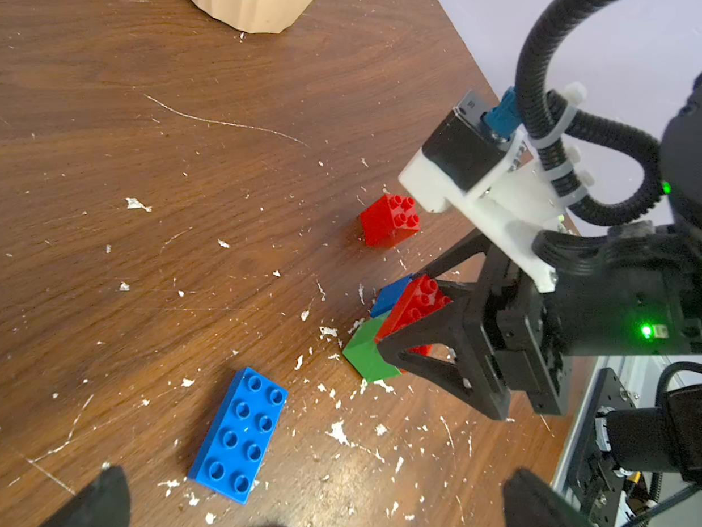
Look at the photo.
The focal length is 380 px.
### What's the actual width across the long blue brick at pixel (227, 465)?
1.3 in

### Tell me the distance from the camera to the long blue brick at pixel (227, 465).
8.2 in

